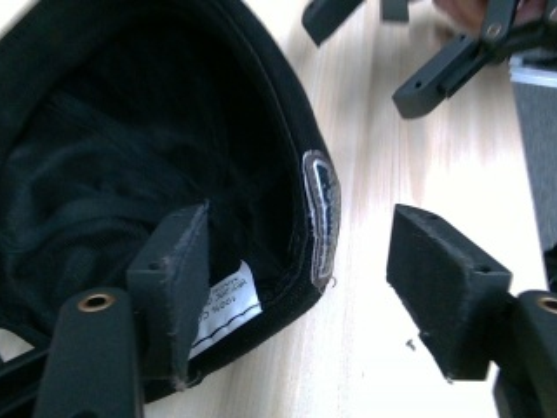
Between pixel (554, 94) and pixel (422, 103), the one that comes first in depth is pixel (422, 103).
Looking at pixel (404, 51) and pixel (9, 187), the camera sits closer to pixel (9, 187).
Taking depth into account, pixel (401, 143) and pixel (9, 187) are 22.3 cm apart.
Between pixel (246, 335) and pixel (429, 175), the one that lies farther from the camera is pixel (429, 175).
Pixel (401, 143) has a depth from the camera of 23.9 cm.
